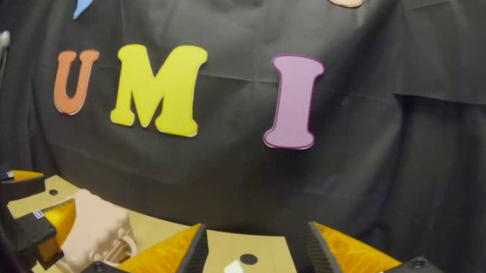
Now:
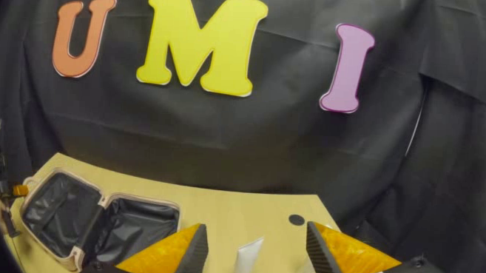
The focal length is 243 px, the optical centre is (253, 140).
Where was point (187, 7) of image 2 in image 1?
[144, 59]
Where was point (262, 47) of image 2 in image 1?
[206, 90]
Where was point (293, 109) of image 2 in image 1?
[236, 148]
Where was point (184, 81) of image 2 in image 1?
[143, 123]
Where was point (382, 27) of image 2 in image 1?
[334, 50]
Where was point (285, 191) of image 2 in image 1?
[250, 232]
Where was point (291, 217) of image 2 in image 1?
[252, 258]
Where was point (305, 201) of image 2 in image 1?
[272, 243]
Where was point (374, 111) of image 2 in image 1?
[341, 144]
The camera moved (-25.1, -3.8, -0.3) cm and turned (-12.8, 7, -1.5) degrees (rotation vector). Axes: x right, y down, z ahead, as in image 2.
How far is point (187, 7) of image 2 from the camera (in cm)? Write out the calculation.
Match in image 1: (144, 59)
Lens distortion: too large to triangulate
Depth ≈ 60.2 cm
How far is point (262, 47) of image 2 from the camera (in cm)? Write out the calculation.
Match in image 1: (206, 90)
Lens distortion: too large to triangulate
Depth ≈ 67.4 cm
